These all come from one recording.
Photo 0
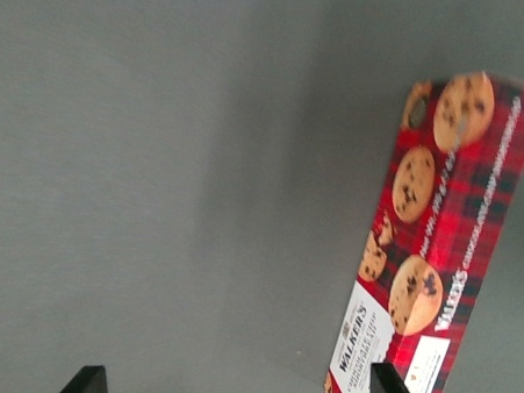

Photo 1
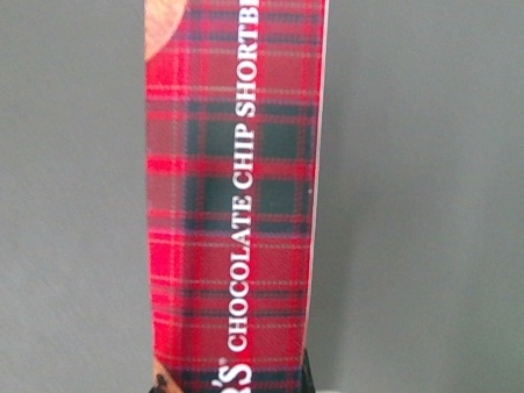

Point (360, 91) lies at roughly 29 cm from the camera.
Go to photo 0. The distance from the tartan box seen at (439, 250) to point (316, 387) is 17 cm.
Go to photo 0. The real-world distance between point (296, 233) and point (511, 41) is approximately 20 cm.
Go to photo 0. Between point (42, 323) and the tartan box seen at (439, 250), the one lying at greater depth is point (42, 323).
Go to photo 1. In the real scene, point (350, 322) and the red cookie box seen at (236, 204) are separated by 20 cm, point to point.
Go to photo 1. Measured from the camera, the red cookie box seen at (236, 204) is 9 cm away.
